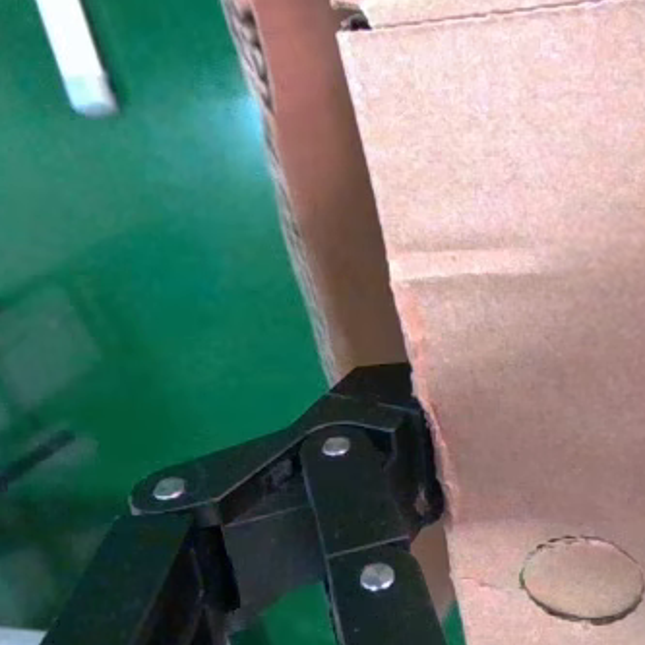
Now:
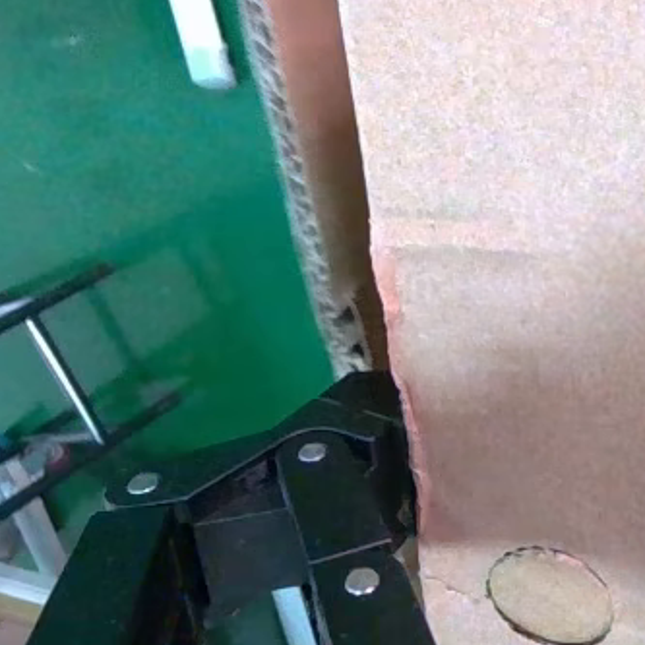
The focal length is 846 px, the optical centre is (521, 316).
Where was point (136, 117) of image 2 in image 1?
[13, 147]
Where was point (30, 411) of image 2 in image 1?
out of view
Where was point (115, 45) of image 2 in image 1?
out of view
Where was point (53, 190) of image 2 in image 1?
out of view
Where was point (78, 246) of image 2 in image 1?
out of view
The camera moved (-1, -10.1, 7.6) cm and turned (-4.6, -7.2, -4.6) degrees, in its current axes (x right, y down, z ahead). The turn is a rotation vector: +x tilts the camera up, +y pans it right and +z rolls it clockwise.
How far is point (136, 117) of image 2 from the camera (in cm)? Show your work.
In image 1: (13, 147)
Lens distortion: small
Corrected for the turn = (13, 147) rotated by (4.6, 7.2, 4.6) degrees = (156, 53)
Disparity in y = 53 - 117 = -64 px
Pixels from centre = 53 - 316 = -263 px
Depth = (focal length * move down - pixels from centre * move ahead) / disparity = (846 * (-10.1) - (-263) * 7.6) / (-64) = (-8544.6 - (-1998.8)) / (-64) = -6545.8 / (-64) = 102.3 cm
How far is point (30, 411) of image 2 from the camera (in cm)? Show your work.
In image 1: out of view, so can't triangulate
Estimated depth: about 146.7 cm
